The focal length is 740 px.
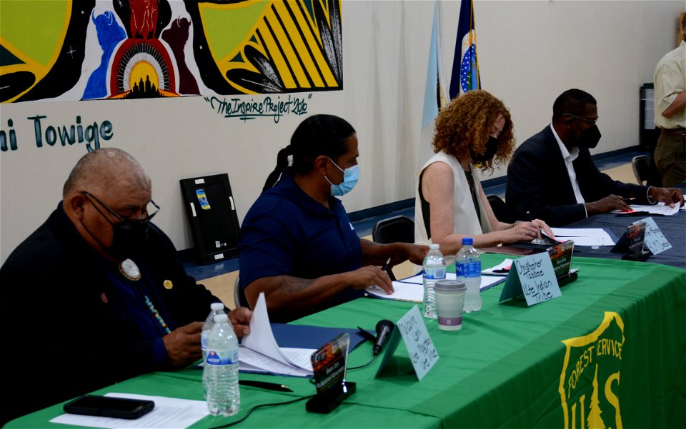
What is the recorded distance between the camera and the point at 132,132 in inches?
193

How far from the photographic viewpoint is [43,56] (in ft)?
14.2

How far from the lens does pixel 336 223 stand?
2.58 metres

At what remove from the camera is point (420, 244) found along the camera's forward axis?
2826mm

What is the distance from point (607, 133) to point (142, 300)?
35.0 feet

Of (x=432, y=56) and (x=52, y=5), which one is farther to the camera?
(x=432, y=56)

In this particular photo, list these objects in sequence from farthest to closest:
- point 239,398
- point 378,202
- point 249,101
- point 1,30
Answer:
point 378,202
point 249,101
point 1,30
point 239,398

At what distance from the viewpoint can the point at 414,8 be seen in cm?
728

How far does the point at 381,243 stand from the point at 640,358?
120 centimetres

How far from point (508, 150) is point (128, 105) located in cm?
270

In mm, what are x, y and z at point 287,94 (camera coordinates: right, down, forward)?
(-453, -982, 6016)

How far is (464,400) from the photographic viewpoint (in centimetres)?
145

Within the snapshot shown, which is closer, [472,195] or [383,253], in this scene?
[383,253]

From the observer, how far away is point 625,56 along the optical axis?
12.0 meters

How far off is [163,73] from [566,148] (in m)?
2.77

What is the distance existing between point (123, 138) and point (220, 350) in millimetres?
3710

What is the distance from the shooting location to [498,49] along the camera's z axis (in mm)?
8492

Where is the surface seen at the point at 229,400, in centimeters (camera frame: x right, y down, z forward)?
(-22, 36, 141)

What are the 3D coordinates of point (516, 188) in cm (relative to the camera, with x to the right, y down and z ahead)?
(87, -13, 370)

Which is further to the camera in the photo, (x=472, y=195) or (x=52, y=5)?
(x=52, y=5)

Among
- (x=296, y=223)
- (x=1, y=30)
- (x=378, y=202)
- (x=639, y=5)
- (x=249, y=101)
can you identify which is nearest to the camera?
(x=296, y=223)

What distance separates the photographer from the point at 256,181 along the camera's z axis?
592cm

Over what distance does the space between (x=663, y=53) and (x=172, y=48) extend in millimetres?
10753
